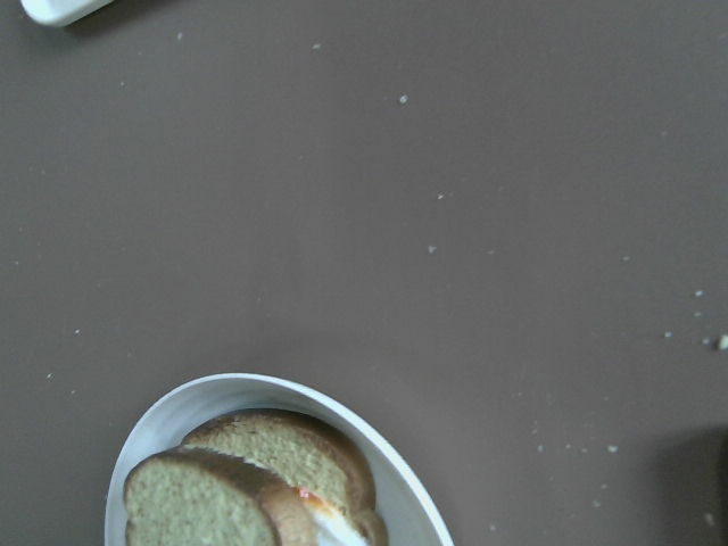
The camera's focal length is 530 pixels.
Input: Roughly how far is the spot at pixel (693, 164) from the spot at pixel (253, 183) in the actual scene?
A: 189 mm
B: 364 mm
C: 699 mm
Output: A: 189 mm
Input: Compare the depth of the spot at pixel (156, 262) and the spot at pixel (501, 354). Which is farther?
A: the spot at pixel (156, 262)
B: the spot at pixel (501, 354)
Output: A: the spot at pixel (156, 262)
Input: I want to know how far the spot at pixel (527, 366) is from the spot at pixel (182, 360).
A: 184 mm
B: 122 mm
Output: A: 184 mm
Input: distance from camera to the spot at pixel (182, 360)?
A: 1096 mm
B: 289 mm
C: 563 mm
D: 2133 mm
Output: B: 289 mm
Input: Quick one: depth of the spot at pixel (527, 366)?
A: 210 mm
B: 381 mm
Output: A: 210 mm
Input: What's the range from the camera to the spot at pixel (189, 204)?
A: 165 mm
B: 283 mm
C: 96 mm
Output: B: 283 mm
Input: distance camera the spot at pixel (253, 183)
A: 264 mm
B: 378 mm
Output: A: 264 mm
